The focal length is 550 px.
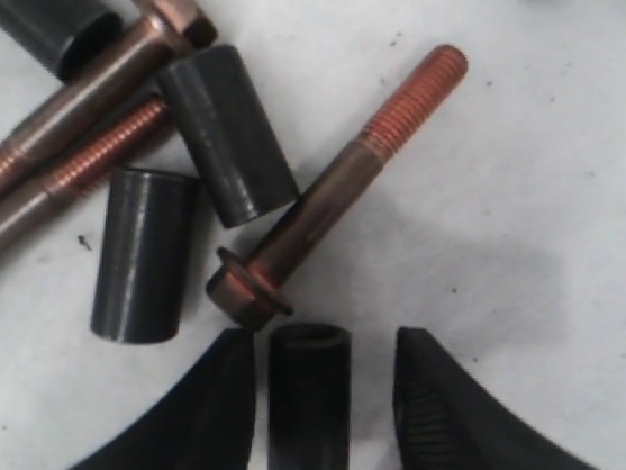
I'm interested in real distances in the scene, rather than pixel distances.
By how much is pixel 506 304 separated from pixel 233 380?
6.9 centimetres

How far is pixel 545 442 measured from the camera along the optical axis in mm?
76

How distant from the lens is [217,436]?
8.4cm

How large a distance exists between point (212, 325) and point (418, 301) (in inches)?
1.86

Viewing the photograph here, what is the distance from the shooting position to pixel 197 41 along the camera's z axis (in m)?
0.110

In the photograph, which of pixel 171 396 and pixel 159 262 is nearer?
pixel 171 396

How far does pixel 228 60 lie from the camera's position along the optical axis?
108 millimetres

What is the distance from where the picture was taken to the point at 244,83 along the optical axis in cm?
10.9

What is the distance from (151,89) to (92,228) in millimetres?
33

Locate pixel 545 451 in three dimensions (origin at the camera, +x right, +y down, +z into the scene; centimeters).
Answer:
(3.0, 2.8, 7.3)

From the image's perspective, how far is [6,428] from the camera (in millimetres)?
124

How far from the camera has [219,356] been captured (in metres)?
0.101

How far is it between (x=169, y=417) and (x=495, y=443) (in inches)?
1.79

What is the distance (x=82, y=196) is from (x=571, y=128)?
0.359 ft

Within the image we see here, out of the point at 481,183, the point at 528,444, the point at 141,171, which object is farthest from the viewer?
the point at 481,183

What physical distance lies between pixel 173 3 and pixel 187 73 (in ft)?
0.045

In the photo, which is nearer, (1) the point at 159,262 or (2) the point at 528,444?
(2) the point at 528,444

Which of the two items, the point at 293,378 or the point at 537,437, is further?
the point at 293,378

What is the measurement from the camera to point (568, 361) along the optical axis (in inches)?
5.22

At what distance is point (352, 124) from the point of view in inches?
4.87

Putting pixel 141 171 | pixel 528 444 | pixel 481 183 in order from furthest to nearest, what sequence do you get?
pixel 481 183, pixel 141 171, pixel 528 444

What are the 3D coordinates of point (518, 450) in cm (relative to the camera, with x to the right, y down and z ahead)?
(2.7, 2.8, 7.3)

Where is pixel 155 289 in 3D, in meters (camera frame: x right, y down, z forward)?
(-0.031, 0.011, 0.110)
